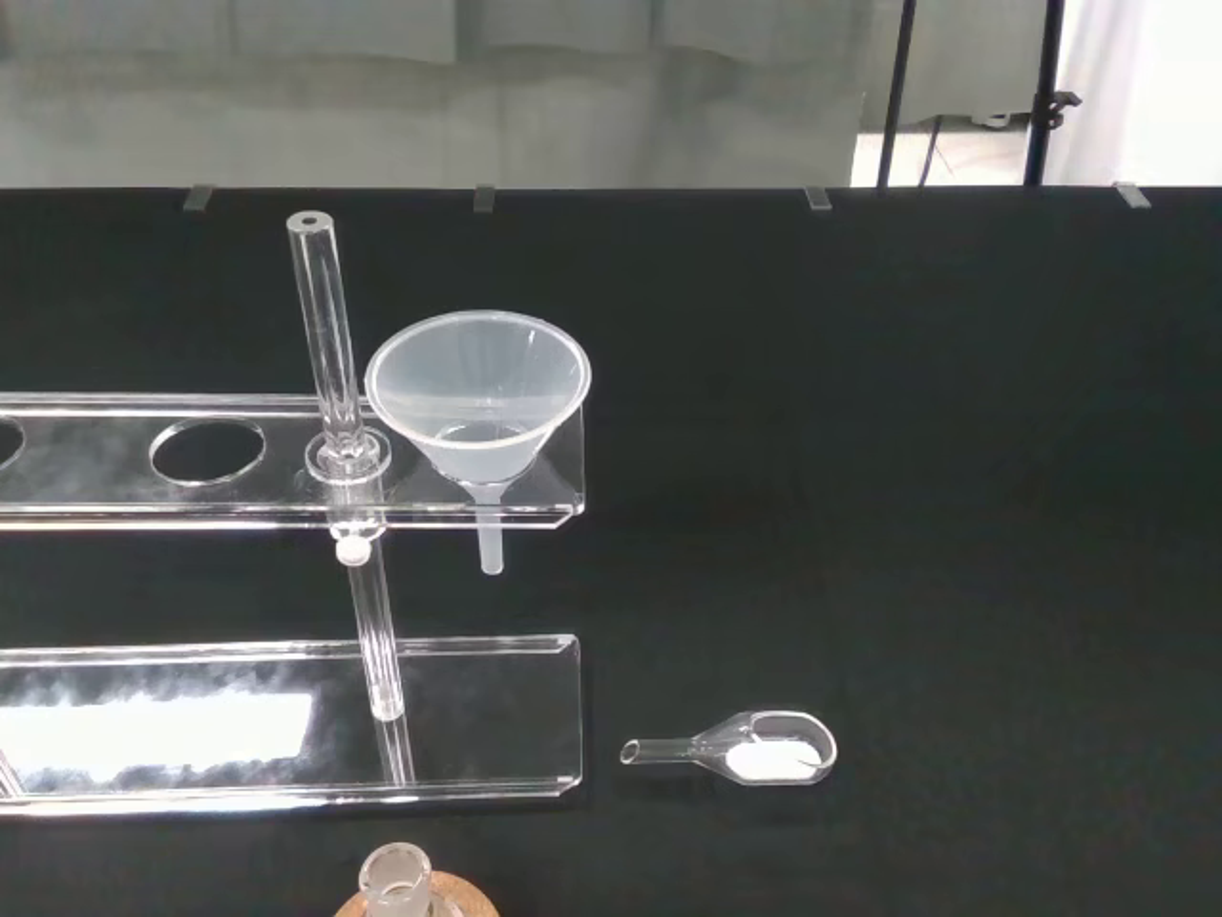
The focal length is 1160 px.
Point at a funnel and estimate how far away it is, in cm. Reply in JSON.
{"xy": [478, 386], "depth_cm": 49.9}
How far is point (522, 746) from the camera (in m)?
0.59
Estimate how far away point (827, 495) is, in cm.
73.4
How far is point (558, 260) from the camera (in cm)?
94.5
